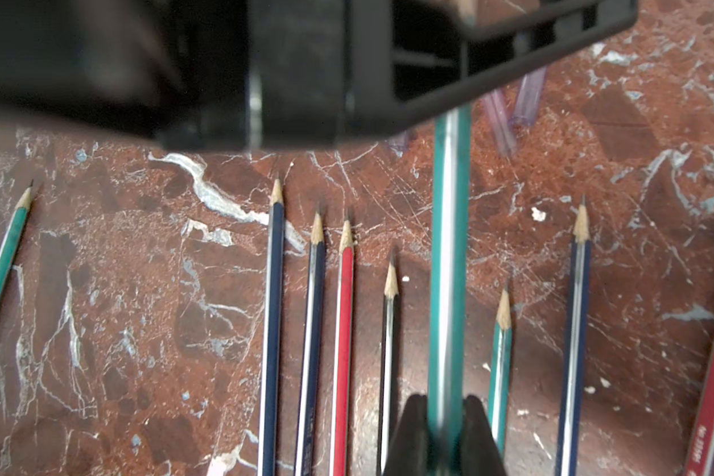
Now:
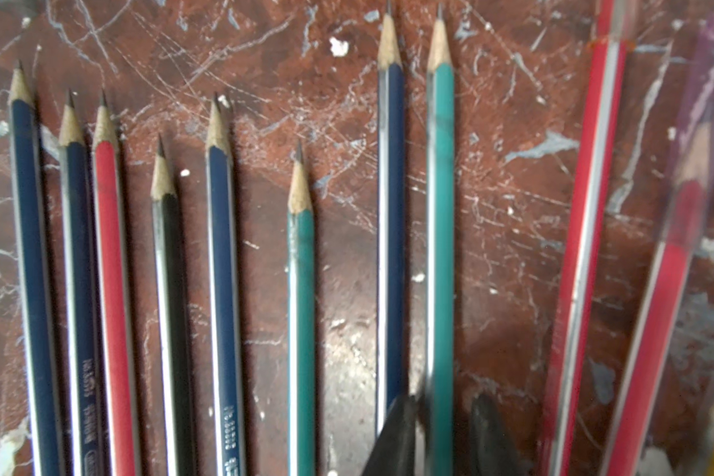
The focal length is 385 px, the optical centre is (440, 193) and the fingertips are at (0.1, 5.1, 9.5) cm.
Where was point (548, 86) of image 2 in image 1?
[695, 273]
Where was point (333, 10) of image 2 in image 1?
[535, 188]
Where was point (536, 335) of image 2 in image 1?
[680, 447]
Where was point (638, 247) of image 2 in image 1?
out of view
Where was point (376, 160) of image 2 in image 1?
[564, 300]
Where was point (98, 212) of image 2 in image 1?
[338, 298]
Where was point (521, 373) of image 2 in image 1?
[667, 473]
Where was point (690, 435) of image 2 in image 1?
out of view
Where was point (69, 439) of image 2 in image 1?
[282, 469]
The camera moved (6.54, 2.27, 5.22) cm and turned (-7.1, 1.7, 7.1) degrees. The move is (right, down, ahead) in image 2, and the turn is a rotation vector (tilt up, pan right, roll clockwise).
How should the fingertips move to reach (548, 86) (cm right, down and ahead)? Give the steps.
Same point in image 1: (695, 273)
Lens distortion: small
Corrected for the turn = (695, 273) rotated by (7.1, -1.7, -7.1) degrees = (681, 193)
Shift in x = 681 − 548 = 133 px
Pixels from centre = 681 − 440 = 241 px
Depth = (focal length × move right − pixels from centre × move ahead) / shift = (385 × 6.54 − 241 × 5.22) / 133 = (2517.9 − 1258.02) / 133 = 1259.88 / 133 = 9.5 cm
Right of the camera ≈ 2.7 cm
Down from the camera ≈ -2.4 cm
Offset = (right, down, depth) − fingertips = (2.7, -2.4, 9.5) − (0.1, 5.1, 9.5) = (2.6, -7.5, 0.0) cm
Between the fingers? no
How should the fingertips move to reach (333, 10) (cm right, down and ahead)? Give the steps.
Same point in image 1: (535, 188)
Lens distortion: small
Corrected for the turn = (535, 188) rotated by (7.1, -1.7, -7.1) degrees = (520, 129)
Shift in x = 520 − 333 = 187 px
Pixels from centre = 520 − 440 = 80 px
Depth = (focal length × move right − pixels from centre × move ahead) / shift = (385 × 6.54 − 80 × 5.22) / 187 = (2517.9 − 417.6) / 187 = 2100.3 / 187 = 11.2 cm
Right of the camera ≈ -3.1 cm
Down from the camera ≈ -5.0 cm
Offset = (right, down, depth) − fingertips = (-3.1, -5.0, 11.2) − (0.1, 5.1, 9.5) = (-3.2, -10.1, 1.7) cm
Between the fingers? no
